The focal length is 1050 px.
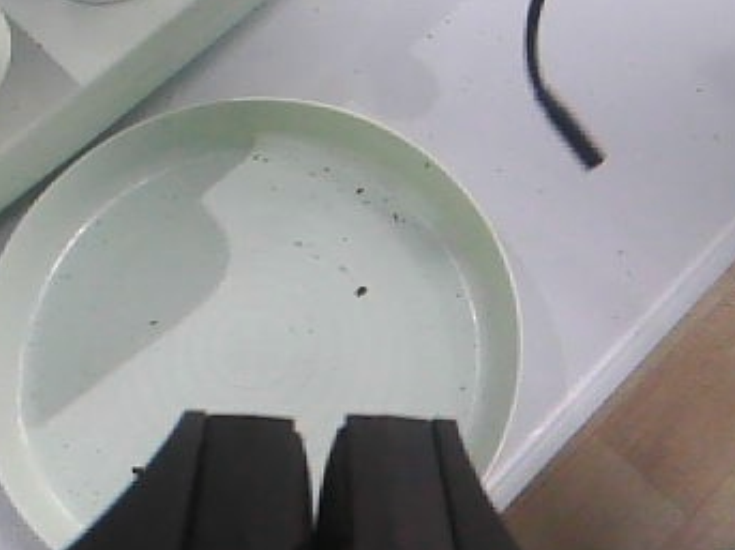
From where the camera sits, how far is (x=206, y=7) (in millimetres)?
368

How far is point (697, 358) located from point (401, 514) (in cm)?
121.1

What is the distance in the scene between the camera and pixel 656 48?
16.62 inches

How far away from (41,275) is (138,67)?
8.2 centimetres

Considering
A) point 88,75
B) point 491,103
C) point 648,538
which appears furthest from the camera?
point 648,538

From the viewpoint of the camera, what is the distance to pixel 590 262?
15.17 inches

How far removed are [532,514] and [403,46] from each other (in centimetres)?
84.0

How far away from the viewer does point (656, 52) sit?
421 mm

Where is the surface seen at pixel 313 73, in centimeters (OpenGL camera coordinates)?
(-2.1, 8.0, -41.7)

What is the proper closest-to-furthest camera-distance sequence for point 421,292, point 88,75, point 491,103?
point 88,75 < point 421,292 < point 491,103

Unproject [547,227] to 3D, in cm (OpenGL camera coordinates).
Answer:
(6.6, 1.7, -39.0)

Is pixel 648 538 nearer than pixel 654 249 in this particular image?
No

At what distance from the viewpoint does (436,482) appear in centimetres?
9.5

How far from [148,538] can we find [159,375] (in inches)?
11.33

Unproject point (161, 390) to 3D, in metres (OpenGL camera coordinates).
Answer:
(-0.071, -0.040, -0.362)

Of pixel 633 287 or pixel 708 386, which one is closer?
pixel 633 287

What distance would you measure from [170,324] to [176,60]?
97 mm

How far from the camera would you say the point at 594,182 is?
398 mm

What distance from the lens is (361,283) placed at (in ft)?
1.236

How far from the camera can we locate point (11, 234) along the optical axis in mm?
386

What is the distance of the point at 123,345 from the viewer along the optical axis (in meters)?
0.368

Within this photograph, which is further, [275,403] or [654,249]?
[654,249]

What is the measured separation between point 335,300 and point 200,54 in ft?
0.399
